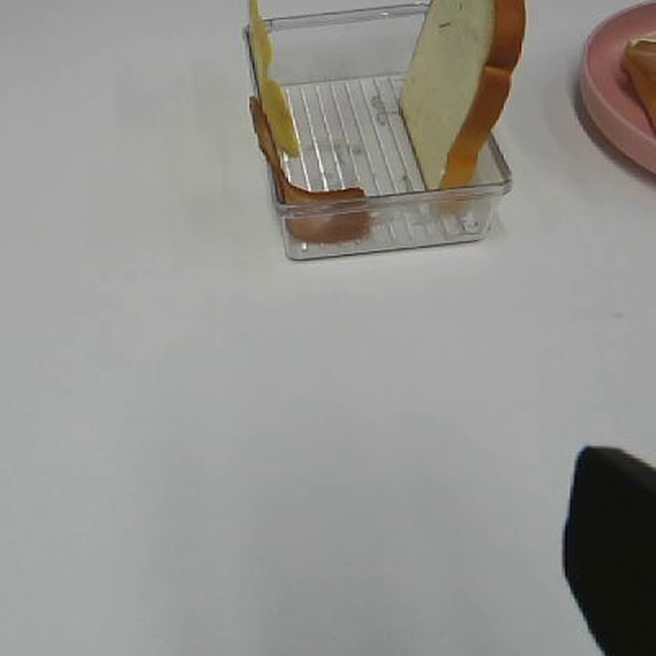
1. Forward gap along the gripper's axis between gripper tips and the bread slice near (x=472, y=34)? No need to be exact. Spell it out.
Thirty-six centimetres
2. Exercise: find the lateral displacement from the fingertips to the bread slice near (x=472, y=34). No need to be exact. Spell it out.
Right thirteen centimetres
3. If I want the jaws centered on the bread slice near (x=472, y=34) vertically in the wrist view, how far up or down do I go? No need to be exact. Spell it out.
Up five centimetres
